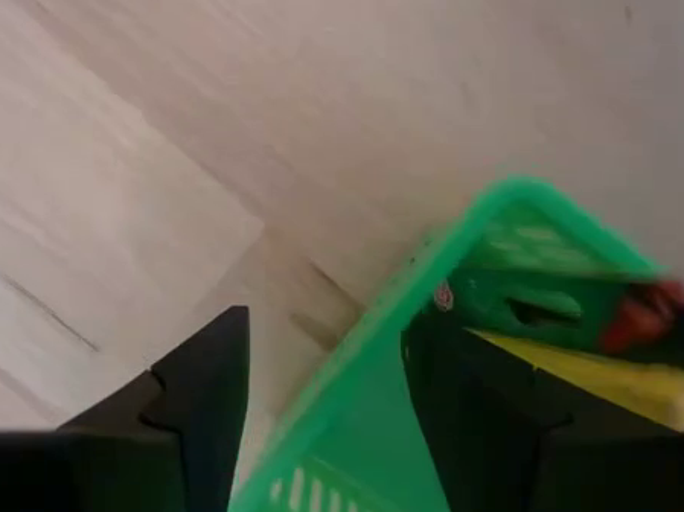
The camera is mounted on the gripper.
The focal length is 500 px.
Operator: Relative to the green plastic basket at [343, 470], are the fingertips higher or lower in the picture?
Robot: higher
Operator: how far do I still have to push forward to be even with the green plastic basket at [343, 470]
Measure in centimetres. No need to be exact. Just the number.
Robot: 3
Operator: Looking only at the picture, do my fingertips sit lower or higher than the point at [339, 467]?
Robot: higher
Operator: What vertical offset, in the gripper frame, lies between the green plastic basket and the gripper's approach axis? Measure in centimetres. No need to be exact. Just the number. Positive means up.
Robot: -7
